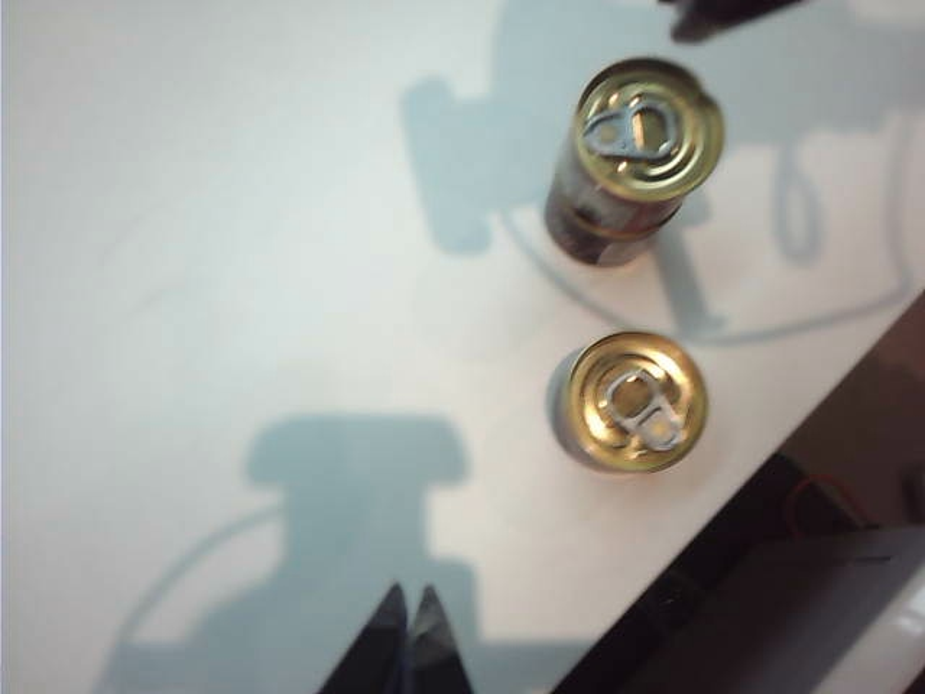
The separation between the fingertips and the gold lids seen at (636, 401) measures 17.2 centimeters.
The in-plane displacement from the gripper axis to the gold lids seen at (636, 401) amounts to 7.0 centimeters right and 6.0 centimeters down.
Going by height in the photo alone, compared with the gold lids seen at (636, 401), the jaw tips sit lower.
